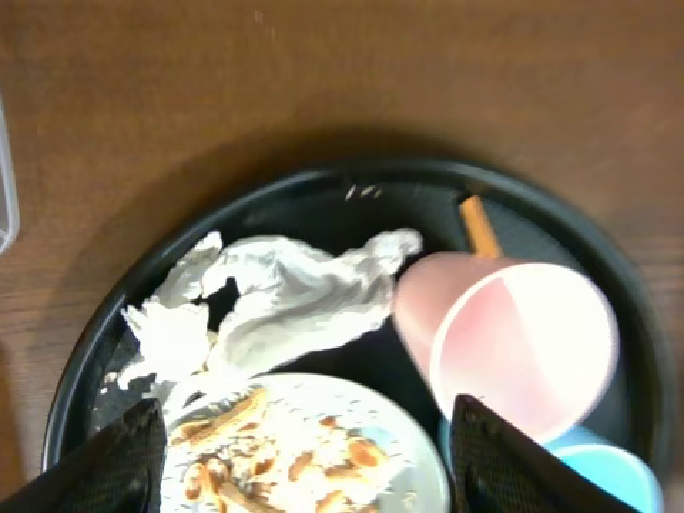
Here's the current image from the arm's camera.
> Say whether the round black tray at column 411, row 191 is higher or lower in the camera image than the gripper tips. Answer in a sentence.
The round black tray at column 411, row 191 is higher in the camera image.
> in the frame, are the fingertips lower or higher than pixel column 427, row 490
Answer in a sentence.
In the frame, the fingertips appear higher than pixel column 427, row 490.
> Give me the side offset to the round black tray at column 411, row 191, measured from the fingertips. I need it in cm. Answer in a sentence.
The side-to-side move that centers the gripper on the round black tray at column 411, row 191 is 5.3 centimetres to the right.
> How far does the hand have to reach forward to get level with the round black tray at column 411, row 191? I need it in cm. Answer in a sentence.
Measured along the approach axis, the fingertips are short of the round black tray at column 411, row 191 by 16.9 centimetres.
